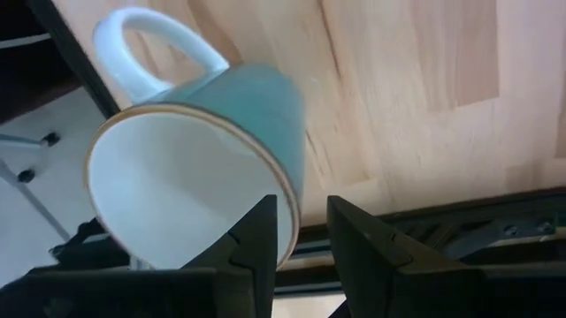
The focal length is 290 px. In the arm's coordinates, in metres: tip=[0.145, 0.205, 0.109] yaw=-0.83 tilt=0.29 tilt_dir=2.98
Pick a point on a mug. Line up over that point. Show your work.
Mug: at (178, 197)
Spot straight below the gripper: (334, 101)
Offset right in the picture ~ -0.063 m
Offset up in the picture ~ -0.013 m
Picture right, in the arm's axes = (cos(yaw), sin(yaw)) = (cos(-0.83), sin(-0.83)) = (0.675, -0.738)
Picture up, in the arm's axes = (-sin(yaw), cos(yaw)) = (0.738, 0.675)
Move = offset right * picture right + offset up * picture up = -0.063 * (0.675, -0.738) + (-0.013) * (0.738, 0.675) = (-0.052, 0.038) m
Target = tip + move = (0.145, 0.205) + (-0.052, 0.038) = (0.093, 0.243) m
Distance to move = sqrt((-0.052)**2 + 0.038**2) = 0.064 m
Already lined up (within 0.02 m)? 0.064 >= 0.02, so no
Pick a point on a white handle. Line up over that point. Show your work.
White handle: at (142, 85)
Spot straight below the gripper: (334, 101)
Offset right in the picture ~ -0.072 m
Offset up in the picture ~ 0.038 m
Picture right, in the arm's axes = (cos(yaw), sin(yaw)) = (cos(-0.83), sin(-0.83)) = (0.675, -0.738)
Picture up, in the arm's axes = (-sin(yaw), cos(yaw)) = (0.738, 0.675)
Move = offset right * picture right + offset up * picture up = -0.072 * (0.675, -0.738) + 0.038 * (0.738, 0.675) = (-0.021, 0.079) m
Target = tip + move = (0.145, 0.205) + (-0.021, 0.079) = (0.124, 0.284) m
Distance to move = sqrt((-0.021)**2 + 0.079**2) = 0.082 m
Already lined up (within 0.02 m)? 0.082 >= 0.02, so no
